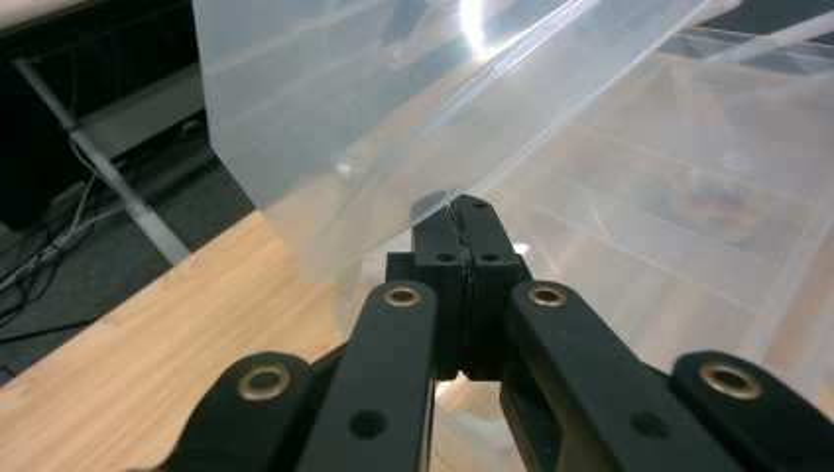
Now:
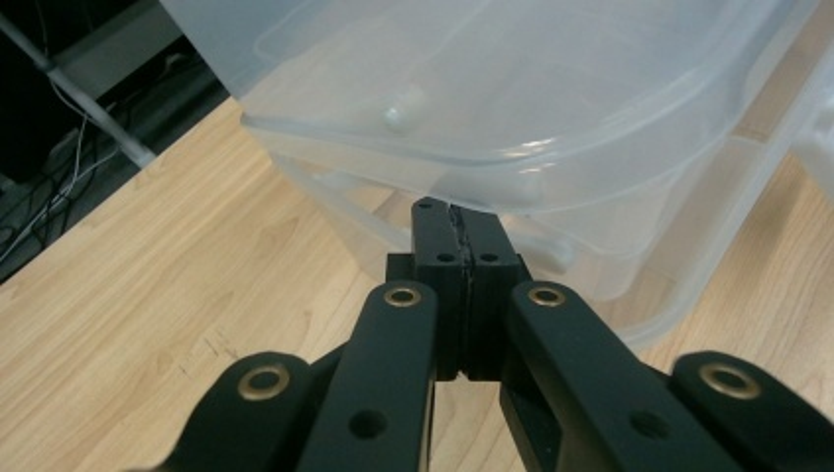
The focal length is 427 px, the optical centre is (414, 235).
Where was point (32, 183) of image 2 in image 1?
[26, 231]
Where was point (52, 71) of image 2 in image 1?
[74, 131]
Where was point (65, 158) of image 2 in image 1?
[66, 209]
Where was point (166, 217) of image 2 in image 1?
[192, 324]
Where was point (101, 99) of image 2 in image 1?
[115, 158]
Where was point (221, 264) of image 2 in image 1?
hidden
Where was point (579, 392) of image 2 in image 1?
on the gripper
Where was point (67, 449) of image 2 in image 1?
out of view
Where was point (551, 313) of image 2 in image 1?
on the gripper
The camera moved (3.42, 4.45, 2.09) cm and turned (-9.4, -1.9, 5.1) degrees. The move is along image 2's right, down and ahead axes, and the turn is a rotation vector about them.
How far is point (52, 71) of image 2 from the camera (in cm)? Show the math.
Match in image 1: (74, 131)
Lens distortion: small
With the camera's turn undone = (74, 131) rotated by (9.4, 1.9, -5.1) degrees = (70, 89)
Disparity in x = 70 - 52 = 18 px
Pixels from centre = 70 - 414 = -344 px
Depth = (focal length * move right - pixels from centre * move ahead) / disparity = (427 * 3.42 - (-344) * 2.09) / 18 = (1460.34 - (-718.96)) / 18 = 2179.3 / 18 = 121.1 cm
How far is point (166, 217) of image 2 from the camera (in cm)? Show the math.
Match in image 1: (192, 324)
Lens distortion: small
With the camera's turn undone = (192, 324) rotated by (9.4, 1.9, -5.1) degrees = (220, 270)
Disparity in x = 220 - 166 = 54 px
Pixels from centre = 220 - 414 = -194 px
Depth = (focal length * move right - pixels from centre * move ahead) / disparity = (427 * 3.42 - (-194) * 2.09) / 54 = (1460.34 - (-405.46)) / 54 = 1865.8 / 54 = 34.6 cm
